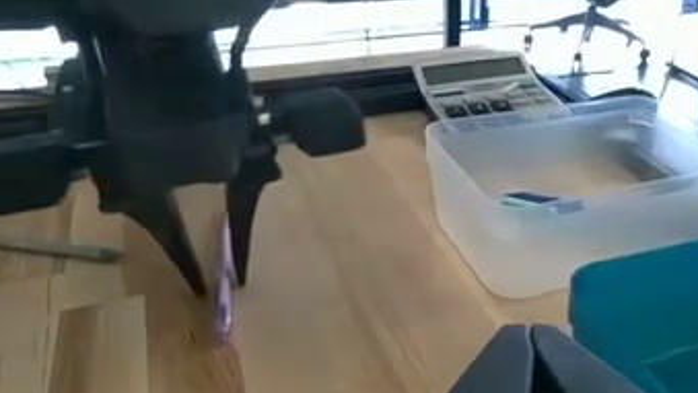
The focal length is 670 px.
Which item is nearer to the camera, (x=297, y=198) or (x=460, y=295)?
(x=460, y=295)

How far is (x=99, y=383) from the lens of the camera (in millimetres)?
343

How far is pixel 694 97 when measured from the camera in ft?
9.628

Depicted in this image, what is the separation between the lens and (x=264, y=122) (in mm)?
350

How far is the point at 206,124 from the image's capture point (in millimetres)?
317

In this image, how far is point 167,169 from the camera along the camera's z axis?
321 millimetres

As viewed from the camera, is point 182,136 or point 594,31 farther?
point 594,31

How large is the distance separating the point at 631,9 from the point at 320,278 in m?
3.637

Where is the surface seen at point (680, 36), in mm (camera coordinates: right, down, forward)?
(1786, -879, 3414)

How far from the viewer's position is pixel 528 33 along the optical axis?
137.84 inches

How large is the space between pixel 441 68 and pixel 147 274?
13.29 inches

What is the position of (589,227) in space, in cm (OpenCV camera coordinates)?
(13.5, 1.7, 35.9)

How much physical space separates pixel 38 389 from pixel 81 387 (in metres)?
0.020

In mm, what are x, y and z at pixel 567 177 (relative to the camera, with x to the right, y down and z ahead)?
(164, -14, 485)

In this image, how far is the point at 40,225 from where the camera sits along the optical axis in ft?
1.587

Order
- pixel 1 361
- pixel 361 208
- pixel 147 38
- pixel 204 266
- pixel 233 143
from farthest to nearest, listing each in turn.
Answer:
1. pixel 361 208
2. pixel 204 266
3. pixel 1 361
4. pixel 233 143
5. pixel 147 38

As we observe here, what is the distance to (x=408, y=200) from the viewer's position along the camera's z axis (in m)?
0.485

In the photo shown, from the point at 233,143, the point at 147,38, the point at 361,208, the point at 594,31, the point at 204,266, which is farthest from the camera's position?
the point at 594,31

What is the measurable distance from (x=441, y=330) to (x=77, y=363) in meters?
0.184

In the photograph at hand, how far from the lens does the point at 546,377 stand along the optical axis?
82 mm

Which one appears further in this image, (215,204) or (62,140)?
(215,204)

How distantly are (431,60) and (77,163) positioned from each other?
1.221 ft
